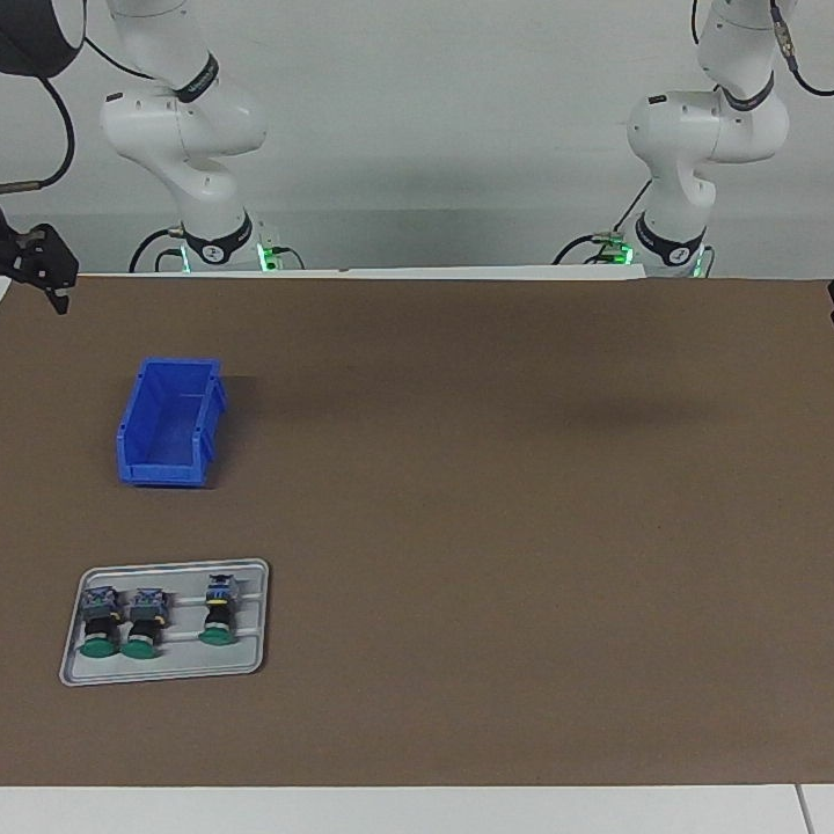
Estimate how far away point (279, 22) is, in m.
1.48
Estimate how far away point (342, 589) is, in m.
0.92
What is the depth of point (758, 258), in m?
2.06
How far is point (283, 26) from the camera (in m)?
1.49
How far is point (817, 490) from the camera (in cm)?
101.0
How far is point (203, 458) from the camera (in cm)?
97.6
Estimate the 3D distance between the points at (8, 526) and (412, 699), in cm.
58.8
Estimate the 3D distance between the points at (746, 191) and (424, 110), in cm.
88.5
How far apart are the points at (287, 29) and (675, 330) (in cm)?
102.5
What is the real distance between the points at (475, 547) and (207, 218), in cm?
73.4
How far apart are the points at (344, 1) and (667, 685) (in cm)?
139.5
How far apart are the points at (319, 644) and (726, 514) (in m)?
0.57
